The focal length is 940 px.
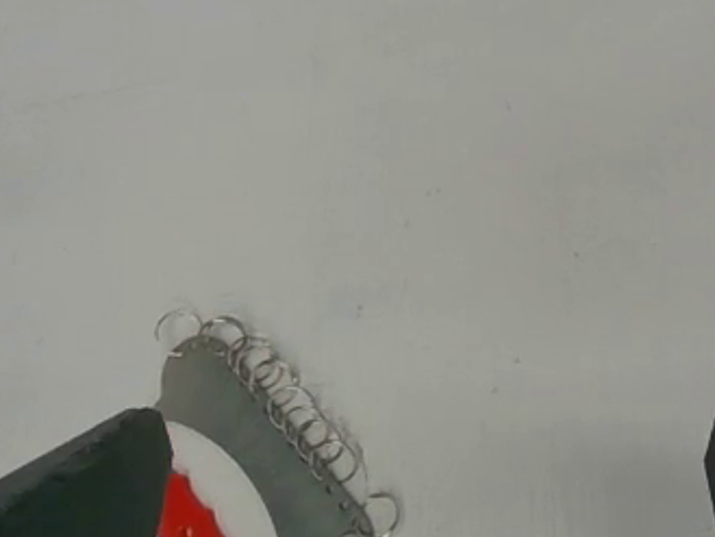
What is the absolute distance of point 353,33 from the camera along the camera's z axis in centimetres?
49.5

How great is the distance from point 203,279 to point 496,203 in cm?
15.8

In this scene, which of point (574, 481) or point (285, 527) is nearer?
point (574, 481)

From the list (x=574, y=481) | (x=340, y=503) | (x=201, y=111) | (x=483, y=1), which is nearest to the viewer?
(x=574, y=481)

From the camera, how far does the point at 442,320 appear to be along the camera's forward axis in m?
0.437

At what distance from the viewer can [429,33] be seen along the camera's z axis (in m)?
0.478

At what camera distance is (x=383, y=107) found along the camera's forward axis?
477mm

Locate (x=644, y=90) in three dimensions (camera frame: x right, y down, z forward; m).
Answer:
(0.133, -0.082, 0.427)

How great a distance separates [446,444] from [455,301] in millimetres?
67

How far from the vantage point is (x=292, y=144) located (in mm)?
493

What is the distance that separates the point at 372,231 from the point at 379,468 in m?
0.115

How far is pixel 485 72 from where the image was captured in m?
0.460

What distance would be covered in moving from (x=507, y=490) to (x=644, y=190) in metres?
0.148

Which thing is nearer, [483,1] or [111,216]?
[483,1]

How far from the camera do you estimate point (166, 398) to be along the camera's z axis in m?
0.483

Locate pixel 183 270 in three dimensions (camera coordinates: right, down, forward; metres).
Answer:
(-0.089, 0.002, 0.499)

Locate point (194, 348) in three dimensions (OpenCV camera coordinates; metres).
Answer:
(-0.081, 0.041, 0.483)

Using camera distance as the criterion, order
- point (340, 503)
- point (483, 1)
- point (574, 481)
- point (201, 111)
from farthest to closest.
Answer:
1. point (201, 111)
2. point (483, 1)
3. point (340, 503)
4. point (574, 481)

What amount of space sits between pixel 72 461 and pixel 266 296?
359mm

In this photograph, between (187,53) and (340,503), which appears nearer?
(340,503)

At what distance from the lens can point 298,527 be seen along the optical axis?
17.23 inches

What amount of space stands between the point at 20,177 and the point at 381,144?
22.1cm

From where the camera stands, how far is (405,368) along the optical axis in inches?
17.26
